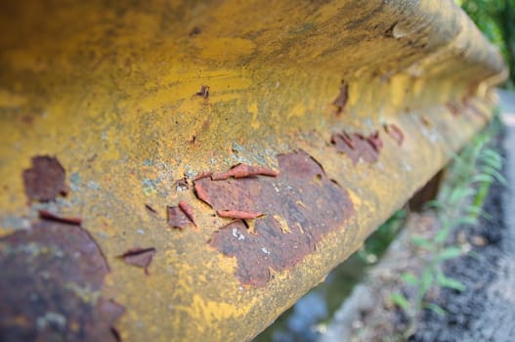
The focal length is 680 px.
If I'm looking through this camera, how far away is the leaf @ x=450, y=282 (cm)?
approximately 112.4 cm
To pick up the leaf @ x=450, y=282, how wide is it across (cm)?
approximately 1.7 cm
